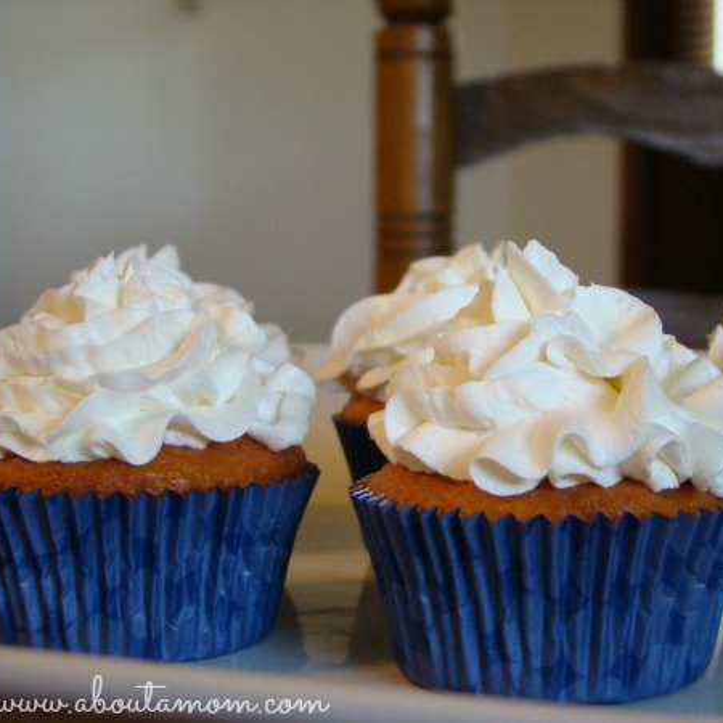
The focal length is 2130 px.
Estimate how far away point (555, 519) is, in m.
0.355
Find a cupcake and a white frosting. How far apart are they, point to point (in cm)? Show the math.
Cupcake: at (556, 495), depth ≈ 35.9 cm
White frosting: at (563, 392), depth ≈ 37.1 cm
Difference in the image plane ≈ 1.7 cm
Depth difference = 37.1 - 35.9 = 1.2 cm
Straight-line distance = √(difference in the image plane² + depth difference²) = √(1.7² + 1.2²) = 2.1 cm
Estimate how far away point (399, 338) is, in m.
0.482
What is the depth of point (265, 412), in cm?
41.9
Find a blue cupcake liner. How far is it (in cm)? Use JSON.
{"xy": [553, 598], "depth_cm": 35.6}
